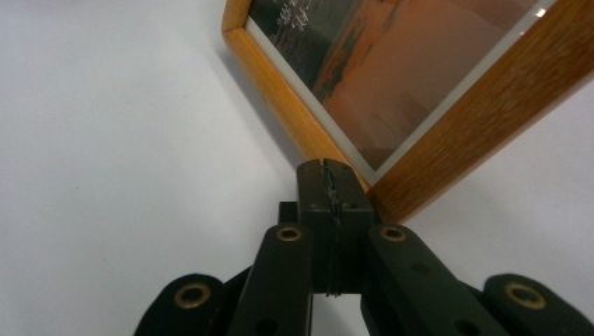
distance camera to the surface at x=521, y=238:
12cm.
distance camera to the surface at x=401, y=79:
9cm.
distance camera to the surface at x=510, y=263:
11cm.
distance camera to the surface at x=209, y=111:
14cm.
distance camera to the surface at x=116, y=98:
14cm.
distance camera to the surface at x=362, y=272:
7cm.
